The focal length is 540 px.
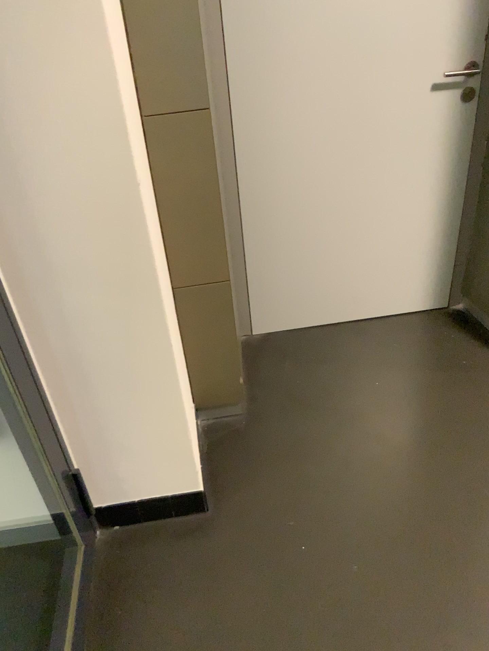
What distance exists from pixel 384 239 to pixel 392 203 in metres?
0.16

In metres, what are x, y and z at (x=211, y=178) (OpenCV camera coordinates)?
(-0.09, -0.39, 1.51)

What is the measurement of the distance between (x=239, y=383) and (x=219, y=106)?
0.98 meters

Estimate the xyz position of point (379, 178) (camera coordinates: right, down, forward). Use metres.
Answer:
(0.52, -0.54, 2.08)

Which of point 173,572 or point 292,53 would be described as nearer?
point 173,572

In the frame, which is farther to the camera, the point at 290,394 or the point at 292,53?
the point at 290,394

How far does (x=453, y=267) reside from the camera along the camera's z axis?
7.68ft

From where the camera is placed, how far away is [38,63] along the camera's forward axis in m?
0.96

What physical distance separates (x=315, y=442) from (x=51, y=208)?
119cm

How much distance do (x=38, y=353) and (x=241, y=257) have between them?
1.08m

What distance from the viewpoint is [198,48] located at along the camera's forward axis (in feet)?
4.59

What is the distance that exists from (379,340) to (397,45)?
3.69 feet

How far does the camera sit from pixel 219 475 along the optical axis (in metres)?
1.78

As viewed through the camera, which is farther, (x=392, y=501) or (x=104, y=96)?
(x=392, y=501)

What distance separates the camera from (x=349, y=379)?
2.13 m

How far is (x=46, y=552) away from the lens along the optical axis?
1631 millimetres

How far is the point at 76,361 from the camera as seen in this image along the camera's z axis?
133cm

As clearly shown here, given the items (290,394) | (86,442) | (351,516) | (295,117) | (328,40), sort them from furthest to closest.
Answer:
1. (290,394)
2. (295,117)
3. (328,40)
4. (351,516)
5. (86,442)

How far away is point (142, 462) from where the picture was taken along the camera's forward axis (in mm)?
1542

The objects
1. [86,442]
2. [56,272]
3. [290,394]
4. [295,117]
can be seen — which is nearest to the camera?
[56,272]

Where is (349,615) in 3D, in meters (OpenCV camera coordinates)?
(0.27, 0.75, 1.38)

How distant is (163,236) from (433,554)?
116cm

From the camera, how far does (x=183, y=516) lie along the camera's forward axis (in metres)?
1.65
